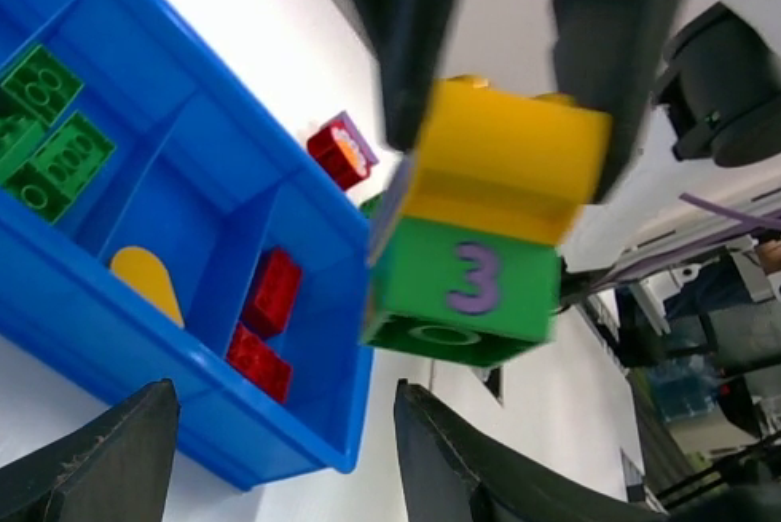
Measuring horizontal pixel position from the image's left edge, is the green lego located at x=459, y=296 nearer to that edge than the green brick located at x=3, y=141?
No.
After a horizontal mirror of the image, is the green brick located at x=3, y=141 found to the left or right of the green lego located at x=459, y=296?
Right.
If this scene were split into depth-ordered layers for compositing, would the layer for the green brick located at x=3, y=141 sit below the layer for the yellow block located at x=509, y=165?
Yes.
